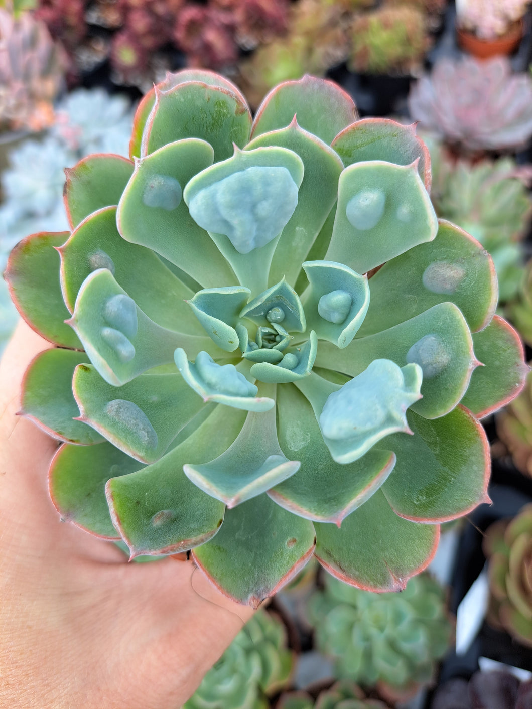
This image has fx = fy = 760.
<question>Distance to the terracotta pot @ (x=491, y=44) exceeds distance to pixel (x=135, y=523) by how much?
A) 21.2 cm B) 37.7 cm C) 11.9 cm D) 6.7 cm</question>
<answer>B</answer>
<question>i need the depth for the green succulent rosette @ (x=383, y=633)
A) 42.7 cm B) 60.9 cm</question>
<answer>A</answer>
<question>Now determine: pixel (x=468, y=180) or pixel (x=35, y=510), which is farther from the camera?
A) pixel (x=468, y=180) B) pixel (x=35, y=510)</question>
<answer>A</answer>
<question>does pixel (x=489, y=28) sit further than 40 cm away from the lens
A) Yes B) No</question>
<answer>A</answer>
